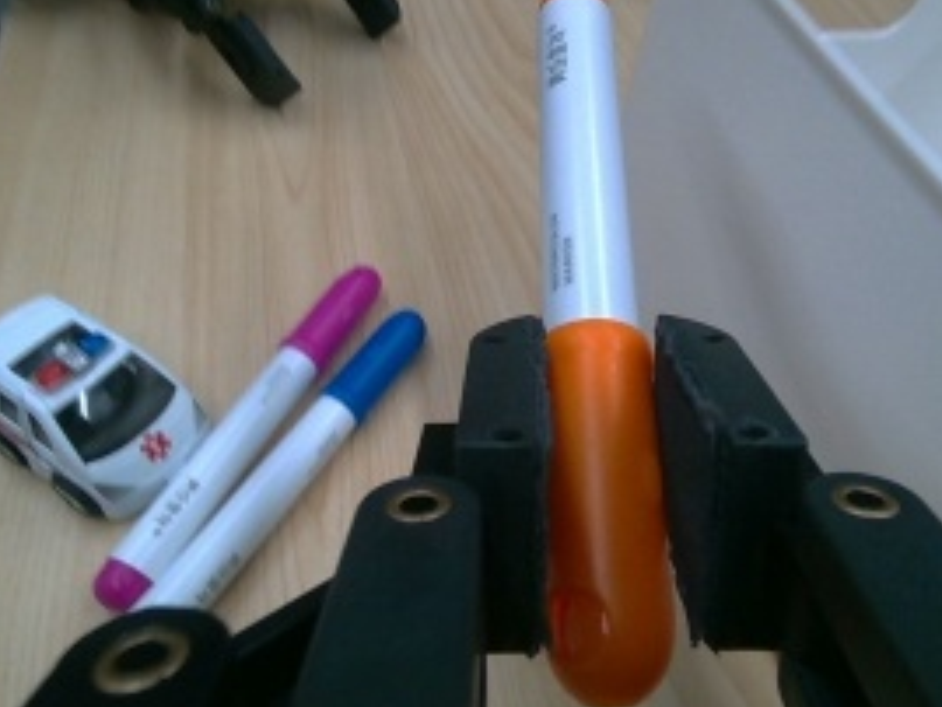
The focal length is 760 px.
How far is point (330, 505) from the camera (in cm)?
23.3
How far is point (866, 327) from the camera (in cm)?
16.0
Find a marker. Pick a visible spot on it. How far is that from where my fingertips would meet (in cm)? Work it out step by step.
Where the fingertips would meet: pixel (594, 370), depth: about 11.2 cm
Marker: pixel (183, 509), depth: about 20.9 cm
Forward = object depth - fingertip depth = 20.9 - 11.2 = 9.7 cm
Right of the fingertips: about -10.6 cm
Down from the fingertips: about 4.4 cm
Total distance = sqrt(forward^2 + right^2 + down^2) = sqrt(9.7^2 + (-10.6)^2 + 4.4^2) = 15.0 cm
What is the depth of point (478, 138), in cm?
35.8
